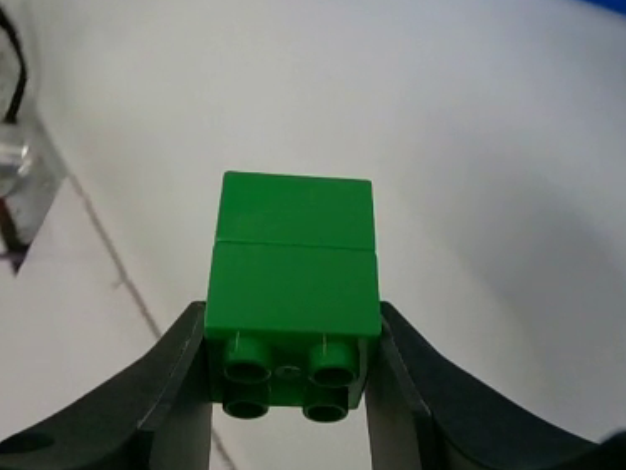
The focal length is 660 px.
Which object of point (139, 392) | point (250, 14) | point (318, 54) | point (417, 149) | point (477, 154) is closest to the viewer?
point (139, 392)

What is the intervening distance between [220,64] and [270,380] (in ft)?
1.172

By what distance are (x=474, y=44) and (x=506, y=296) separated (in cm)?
12.5

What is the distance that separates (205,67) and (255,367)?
1.213 ft

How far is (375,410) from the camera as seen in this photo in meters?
0.125

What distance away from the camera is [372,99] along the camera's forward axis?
14.37 inches

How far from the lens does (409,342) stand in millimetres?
115

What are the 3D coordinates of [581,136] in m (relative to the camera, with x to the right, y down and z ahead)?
(0.118, -0.044, 0.290)

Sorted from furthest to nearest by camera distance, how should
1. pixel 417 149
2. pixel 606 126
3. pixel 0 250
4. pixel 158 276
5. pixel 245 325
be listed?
pixel 0 250, pixel 158 276, pixel 417 149, pixel 606 126, pixel 245 325

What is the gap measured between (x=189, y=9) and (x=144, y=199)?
0.146m

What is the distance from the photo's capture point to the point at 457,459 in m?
0.065

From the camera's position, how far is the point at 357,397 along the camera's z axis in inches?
5.17

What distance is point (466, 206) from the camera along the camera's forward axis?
32.6cm

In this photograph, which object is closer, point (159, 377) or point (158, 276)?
point (159, 377)

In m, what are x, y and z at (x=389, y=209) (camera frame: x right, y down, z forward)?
(0.041, -0.014, 0.356)

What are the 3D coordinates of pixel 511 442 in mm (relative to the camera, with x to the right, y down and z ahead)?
(21, 22, 72)

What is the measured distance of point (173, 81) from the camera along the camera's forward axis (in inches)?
18.96

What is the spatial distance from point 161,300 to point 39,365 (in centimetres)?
18.7

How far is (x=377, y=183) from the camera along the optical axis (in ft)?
1.184

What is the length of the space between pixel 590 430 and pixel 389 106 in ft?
0.614

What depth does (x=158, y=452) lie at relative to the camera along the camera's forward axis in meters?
0.079

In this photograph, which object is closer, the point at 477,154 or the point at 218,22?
the point at 477,154

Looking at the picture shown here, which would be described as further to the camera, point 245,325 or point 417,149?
point 417,149
